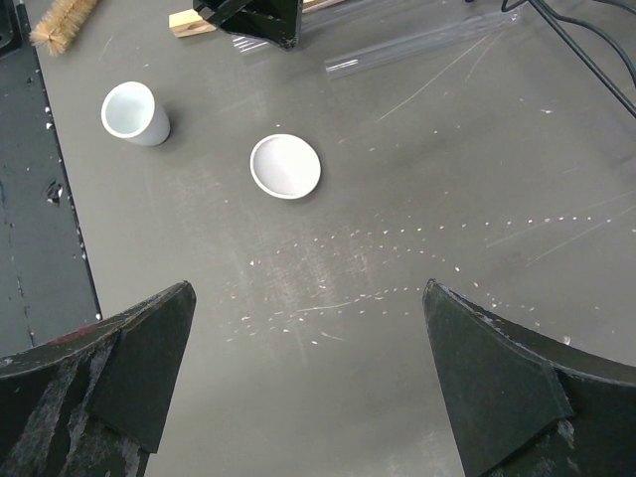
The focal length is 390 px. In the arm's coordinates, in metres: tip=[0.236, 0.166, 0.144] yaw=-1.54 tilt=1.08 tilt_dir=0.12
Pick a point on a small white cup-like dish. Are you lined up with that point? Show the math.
Small white cup-like dish: pixel (133, 116)
Spot straight below the gripper: (341, 306)
Error right in the image ≈ -0.163 m
Error up in the image ≈ 0.147 m
Image right, in the arm's axes = (cos(yaw), sin(yaw)) = (cos(-1.54), sin(-1.54)) = (0.031, -1.000)
Image up, in the arm's axes = (-sin(yaw), cos(yaw)) = (1.000, 0.031)
Move = error right × image right + error up × image up = -0.163 × (0.031, -1.000) + 0.147 × (1.000, 0.031) = (0.142, 0.168) m
New position = tip + move = (0.236, 0.166) + (0.142, 0.168) = (0.378, 0.334) m
Length of the move = √(0.142² + 0.168²) = 0.220 m
Lined up (within 0.02 m)? 0.220 ≥ 0.02, so no
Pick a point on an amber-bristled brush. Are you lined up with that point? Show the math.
Amber-bristled brush: pixel (56, 32)
Spot straight below the gripper: (341, 306)
Error right in the image ≈ -0.256 m
Error up in the image ≈ 0.243 m
Image right, in the arm's axes = (cos(yaw), sin(yaw)) = (cos(-1.54), sin(-1.54)) = (0.031, -1.000)
Image up, in the arm's axes = (-sin(yaw), cos(yaw)) = (1.000, 0.031)
Move = error right × image right + error up × image up = -0.256 × (0.031, -1.000) + 0.243 × (1.000, 0.031) = (0.235, 0.264) m
New position = tip + move = (0.236, 0.166) + (0.235, 0.264) = (0.471, 0.430) m
Length of the move = √(0.235² + 0.264²) = 0.353 m
Lined up (within 0.02 m)? 0.353 ≥ 0.02, so no
